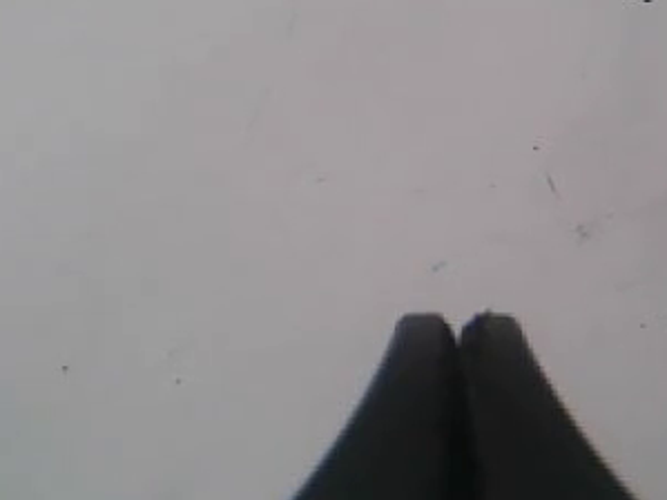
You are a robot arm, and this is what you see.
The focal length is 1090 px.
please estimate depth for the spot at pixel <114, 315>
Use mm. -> 296
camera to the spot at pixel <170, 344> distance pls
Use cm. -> 28.6
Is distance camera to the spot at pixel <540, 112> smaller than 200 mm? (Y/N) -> N
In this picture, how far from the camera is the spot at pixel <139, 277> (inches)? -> 11.8
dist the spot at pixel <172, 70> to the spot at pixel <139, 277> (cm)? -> 7.3
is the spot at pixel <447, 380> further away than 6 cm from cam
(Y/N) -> Y
